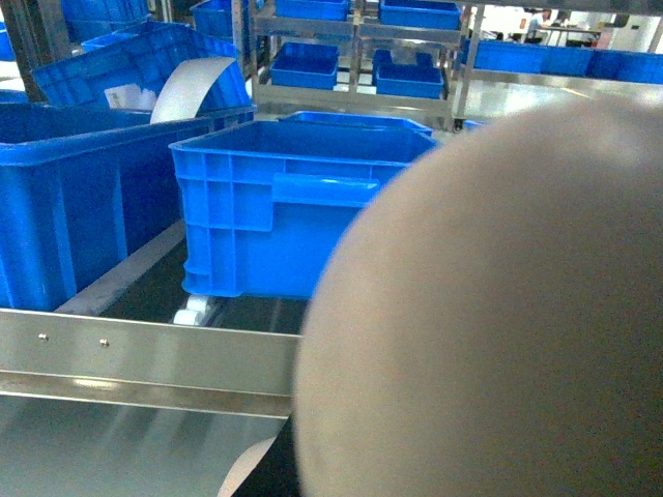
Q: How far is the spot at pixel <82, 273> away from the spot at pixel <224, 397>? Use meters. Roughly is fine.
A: 0.20 meters
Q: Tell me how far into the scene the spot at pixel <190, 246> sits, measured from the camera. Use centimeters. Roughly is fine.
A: 44 centimeters
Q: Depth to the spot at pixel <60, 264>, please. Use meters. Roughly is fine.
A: 0.40 meters
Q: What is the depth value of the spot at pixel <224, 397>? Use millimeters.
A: 394 millimeters
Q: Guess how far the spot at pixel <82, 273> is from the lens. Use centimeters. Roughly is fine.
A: 42 centimeters
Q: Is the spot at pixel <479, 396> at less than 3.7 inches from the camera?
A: Yep
